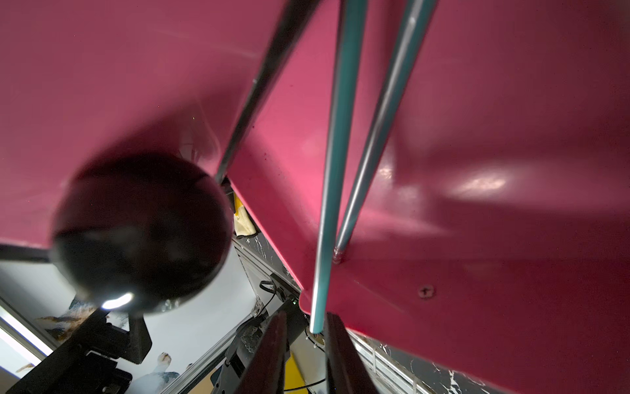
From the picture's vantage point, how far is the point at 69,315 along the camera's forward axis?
0.453 metres

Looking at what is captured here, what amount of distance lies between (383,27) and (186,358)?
83.7cm

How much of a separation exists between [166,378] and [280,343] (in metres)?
0.780

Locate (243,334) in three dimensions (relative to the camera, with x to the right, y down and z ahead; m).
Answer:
(-0.106, 0.215, 0.378)

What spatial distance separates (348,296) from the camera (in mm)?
116

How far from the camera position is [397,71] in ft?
0.212

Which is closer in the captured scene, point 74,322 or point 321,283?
point 321,283

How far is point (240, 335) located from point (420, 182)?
401mm

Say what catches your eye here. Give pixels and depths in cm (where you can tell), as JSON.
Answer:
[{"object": "pink drawer", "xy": [478, 137], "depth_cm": 6.4}, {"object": "round black knob", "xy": [140, 232]}, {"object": "dark pencil", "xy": [260, 86]}]

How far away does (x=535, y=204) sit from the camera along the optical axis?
6.3cm

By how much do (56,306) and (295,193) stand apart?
0.605 m

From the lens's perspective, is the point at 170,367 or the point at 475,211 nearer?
the point at 475,211

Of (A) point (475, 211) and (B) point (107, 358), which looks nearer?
(A) point (475, 211)

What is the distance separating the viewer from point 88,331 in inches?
7.85

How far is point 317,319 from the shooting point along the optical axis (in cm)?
11.2

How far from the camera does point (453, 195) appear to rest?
8.0 centimetres

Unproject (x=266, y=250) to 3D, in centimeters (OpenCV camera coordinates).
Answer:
(-8.4, 10.2, 47.9)

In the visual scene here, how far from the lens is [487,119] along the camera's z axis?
60mm
